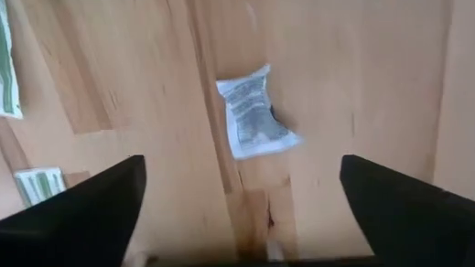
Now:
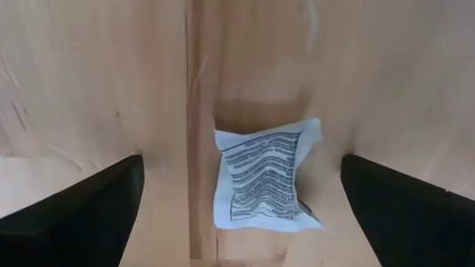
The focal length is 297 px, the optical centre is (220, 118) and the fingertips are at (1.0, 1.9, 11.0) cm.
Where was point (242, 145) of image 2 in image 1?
[233, 89]
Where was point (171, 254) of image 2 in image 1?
[211, 191]
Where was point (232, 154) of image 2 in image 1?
[228, 95]
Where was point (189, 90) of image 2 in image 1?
[200, 66]
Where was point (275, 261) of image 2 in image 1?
[285, 186]
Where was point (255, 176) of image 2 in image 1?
[247, 110]
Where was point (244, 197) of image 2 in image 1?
[243, 125]
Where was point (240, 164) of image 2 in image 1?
[234, 101]
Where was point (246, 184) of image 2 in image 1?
[242, 115]
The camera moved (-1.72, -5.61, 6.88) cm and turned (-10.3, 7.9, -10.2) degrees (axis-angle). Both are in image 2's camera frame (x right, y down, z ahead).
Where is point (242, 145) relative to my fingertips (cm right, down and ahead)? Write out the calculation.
Match in image 1: (233, 89)
Lens distortion: small
Without the rotation = (233, 89) rotated by (10.3, -7.9, 10.2) degrees = (202, 33)
Parallax in y = 33 − 145 = -112 px
Pixels from centre = 33 − 118 = -85 px
Depth = (focal length × move down − pixels from centre × move ahead) / parallax = (297 × (-5.61) − (-85) × 6.88) / (-112) = (-1666.17 − (-584.8)) / (-112) = -1081.37 / (-112) = 9.7 cm
Right of the camera = (x − centre x) × depth / focal length = (242 − 220) × 9.7 / 297 = 0.7 cm
Down from the camera = (y − centre y) × depth / focal length = (145 − 118) × 9.7 / 297 = 0.9 cm
From the fingertips = (right, down, depth) − fingertips = (0.7, 0.9, 9.7) − (1.0, 1.9, 11.0) = (-0.3, -1.0, -1.3) cm
Between the fingers? maybe
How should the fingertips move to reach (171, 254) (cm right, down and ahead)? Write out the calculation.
Match in image 1: (211, 191)
Lens distortion: small
Without the rotation = (211, 191) rotated by (10.3, -7.9, 10.2) degrees = (162, 131)
Parallax in y = 131 − 254 = -123 px
Pixels from centre = 131 − 118 = 13 px
Depth = (focal length × move down − pixels from centre × move ahead) / parallax = (297 × (-5.61) − 13 × 6.88) / (-123) = (-1666.17 − 89.44) / (-123) = -1755.61 / (-123) = 14.3 cm
Right of the camera = (x − centre x) × depth / focal length = (171 − 220) × 14.3 / 297 = -2.4 cm
Down from the camera = (y − centre y) × depth / focal length = (254 − 118) × 14.3 / 297 = 6.5 cm
From the fingertips = (right, down, depth) − fingertips = (-2.4, 6.5, 14.3) − (1.0, 1.9, 11.0) = (-3.4, 4.6, 3.3) cm
Between the fingers? no
